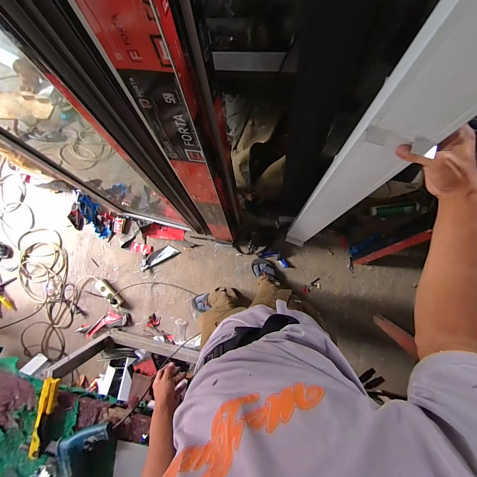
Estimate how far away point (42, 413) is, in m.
0.74
